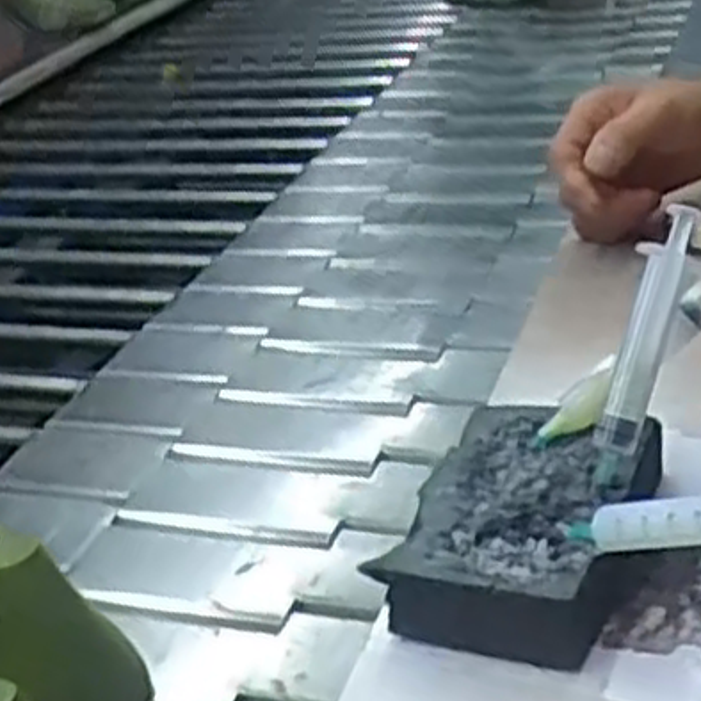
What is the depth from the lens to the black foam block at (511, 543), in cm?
49.6
